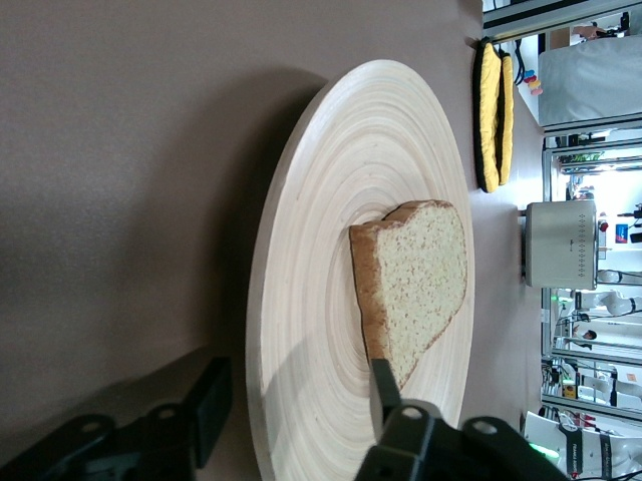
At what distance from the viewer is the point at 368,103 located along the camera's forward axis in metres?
0.222

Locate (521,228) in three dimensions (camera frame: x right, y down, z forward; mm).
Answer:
(560, -45, 1100)

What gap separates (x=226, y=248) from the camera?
0.182 meters

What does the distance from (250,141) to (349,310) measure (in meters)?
0.122

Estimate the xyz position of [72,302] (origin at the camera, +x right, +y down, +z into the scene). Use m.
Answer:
(-0.082, 0.019, 0.126)

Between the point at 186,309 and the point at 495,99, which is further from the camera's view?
the point at 495,99

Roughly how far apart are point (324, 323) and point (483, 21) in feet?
2.084

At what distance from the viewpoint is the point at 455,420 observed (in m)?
0.351

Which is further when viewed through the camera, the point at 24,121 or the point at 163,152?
the point at 163,152

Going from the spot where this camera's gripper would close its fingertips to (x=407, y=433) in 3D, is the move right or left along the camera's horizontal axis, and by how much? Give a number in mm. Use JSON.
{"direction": "right", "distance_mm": 33}

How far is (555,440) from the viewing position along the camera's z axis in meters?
1.083

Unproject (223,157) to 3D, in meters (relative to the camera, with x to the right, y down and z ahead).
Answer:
(-0.047, -0.040, 0.180)

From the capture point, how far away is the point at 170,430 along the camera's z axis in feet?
0.350

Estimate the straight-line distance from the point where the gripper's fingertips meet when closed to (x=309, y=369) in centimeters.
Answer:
3.9

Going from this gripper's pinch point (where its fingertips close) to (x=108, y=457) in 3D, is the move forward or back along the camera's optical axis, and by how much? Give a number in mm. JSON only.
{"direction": "back", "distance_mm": 61}

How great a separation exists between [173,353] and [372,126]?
0.555ft

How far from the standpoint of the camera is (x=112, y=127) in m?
0.137

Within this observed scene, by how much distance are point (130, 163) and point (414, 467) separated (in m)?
0.134

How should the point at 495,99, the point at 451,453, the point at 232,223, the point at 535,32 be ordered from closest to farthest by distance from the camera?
the point at 451,453
the point at 232,223
the point at 535,32
the point at 495,99

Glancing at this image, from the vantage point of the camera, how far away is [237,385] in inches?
7.43

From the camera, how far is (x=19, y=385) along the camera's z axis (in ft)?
0.374

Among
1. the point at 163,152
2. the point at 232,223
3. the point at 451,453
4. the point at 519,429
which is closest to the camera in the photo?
the point at 451,453

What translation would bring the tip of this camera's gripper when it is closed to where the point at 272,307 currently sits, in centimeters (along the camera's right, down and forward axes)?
(-1.0, -3.8, -1.1)

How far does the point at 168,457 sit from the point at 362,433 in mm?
189

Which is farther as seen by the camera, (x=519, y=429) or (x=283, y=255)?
(x=519, y=429)

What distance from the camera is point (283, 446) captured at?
163 mm

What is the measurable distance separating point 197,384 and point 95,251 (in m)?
0.058
